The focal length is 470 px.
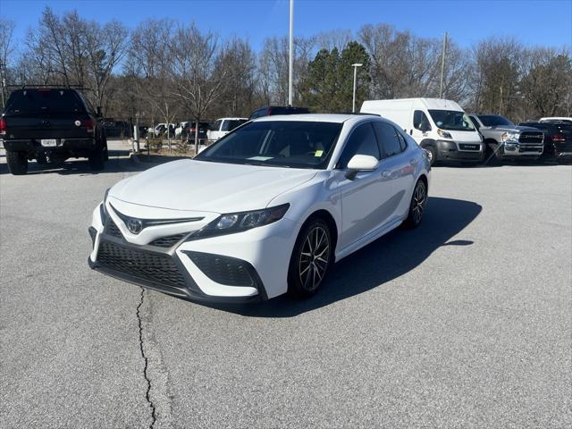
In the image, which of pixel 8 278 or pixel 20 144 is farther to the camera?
pixel 20 144

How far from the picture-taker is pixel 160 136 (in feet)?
75.6

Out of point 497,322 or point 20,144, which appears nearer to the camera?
point 497,322

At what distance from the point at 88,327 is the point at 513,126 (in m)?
18.3

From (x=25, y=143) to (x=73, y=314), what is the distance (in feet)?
28.3

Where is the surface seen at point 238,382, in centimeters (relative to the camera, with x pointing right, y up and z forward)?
(-29, -101, 285)

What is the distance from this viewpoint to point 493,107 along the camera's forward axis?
49219mm

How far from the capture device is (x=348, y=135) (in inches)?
185

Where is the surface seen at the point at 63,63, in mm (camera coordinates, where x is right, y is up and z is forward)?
(-23059, 15636, 49156)

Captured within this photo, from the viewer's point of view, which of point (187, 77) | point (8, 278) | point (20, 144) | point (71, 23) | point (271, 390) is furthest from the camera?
point (71, 23)

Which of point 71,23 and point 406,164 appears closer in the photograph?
point 406,164

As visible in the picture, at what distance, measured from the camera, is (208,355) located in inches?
124

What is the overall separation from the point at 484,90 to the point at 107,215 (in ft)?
179

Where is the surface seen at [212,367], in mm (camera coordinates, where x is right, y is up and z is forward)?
(-468, -973, 3004)

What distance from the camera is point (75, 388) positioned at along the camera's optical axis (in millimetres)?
2764

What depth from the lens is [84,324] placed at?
3.54 meters

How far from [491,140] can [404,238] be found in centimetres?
1350

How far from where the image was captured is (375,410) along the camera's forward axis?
261 centimetres

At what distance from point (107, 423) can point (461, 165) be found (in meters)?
16.1

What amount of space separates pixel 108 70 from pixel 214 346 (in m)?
53.8

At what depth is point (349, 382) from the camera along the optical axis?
113 inches

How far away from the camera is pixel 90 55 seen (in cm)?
5034

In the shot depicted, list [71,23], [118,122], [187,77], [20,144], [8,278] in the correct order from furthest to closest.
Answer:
[71,23]
[118,122]
[187,77]
[20,144]
[8,278]
